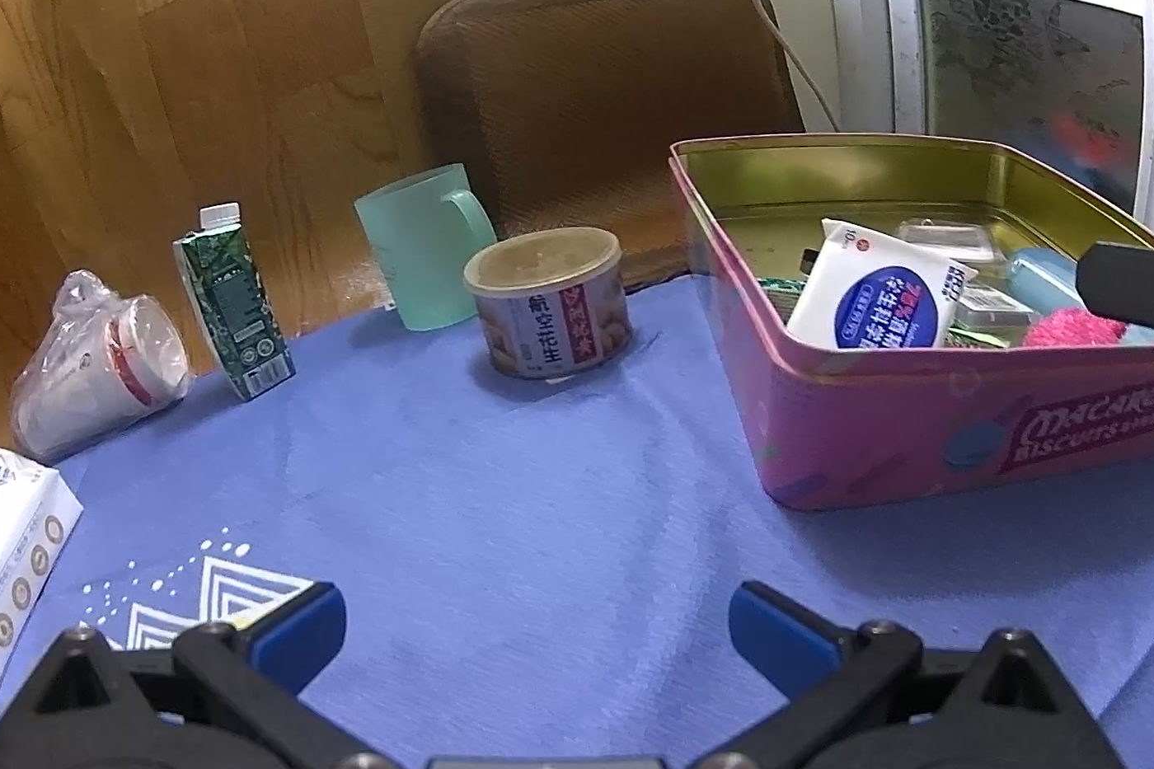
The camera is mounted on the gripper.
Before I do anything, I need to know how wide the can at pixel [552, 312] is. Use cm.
7.4 centimetres
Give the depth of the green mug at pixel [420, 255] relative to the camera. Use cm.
36.6 centimetres
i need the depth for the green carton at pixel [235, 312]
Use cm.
35.3 centimetres
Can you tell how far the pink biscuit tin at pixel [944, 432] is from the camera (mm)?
181 millimetres
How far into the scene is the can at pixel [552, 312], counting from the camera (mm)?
288 millimetres
